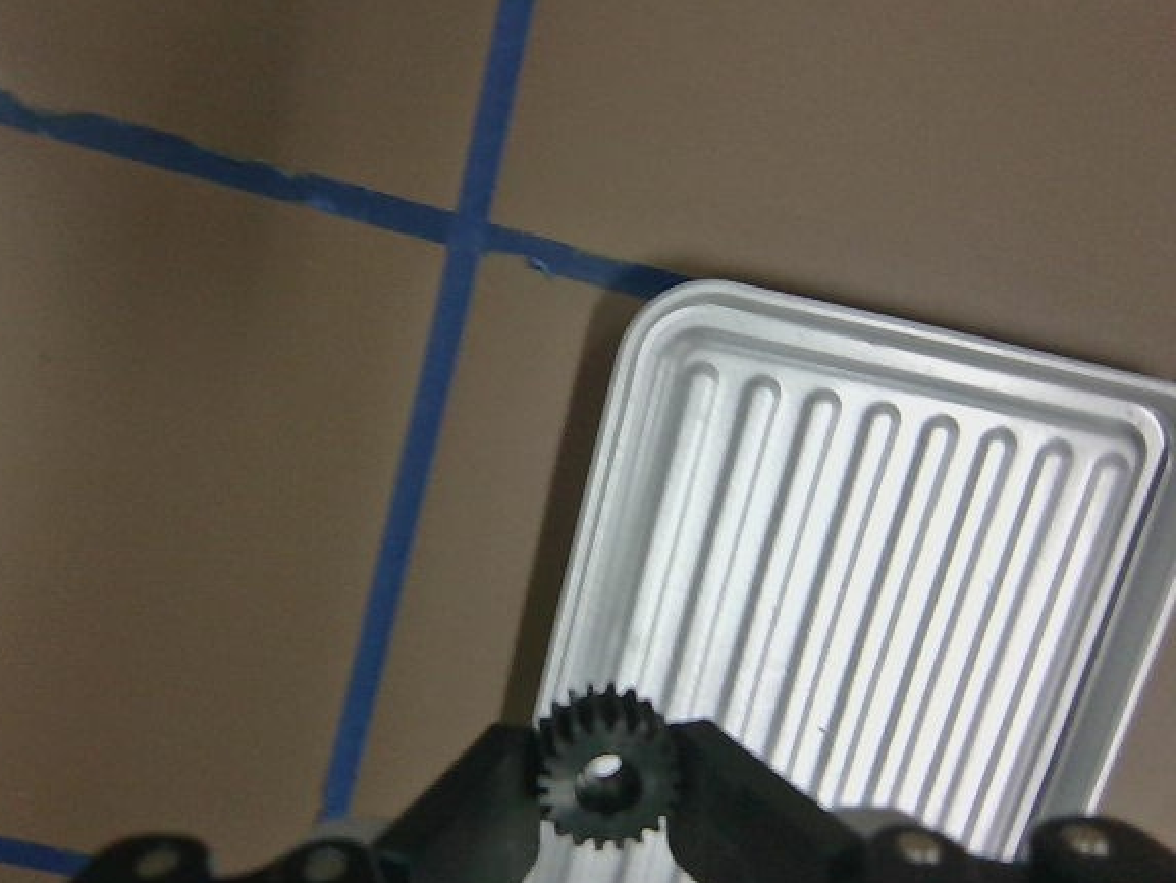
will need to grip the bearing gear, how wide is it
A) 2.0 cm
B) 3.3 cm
A)
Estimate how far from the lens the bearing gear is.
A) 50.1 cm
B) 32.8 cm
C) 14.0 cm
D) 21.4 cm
C)
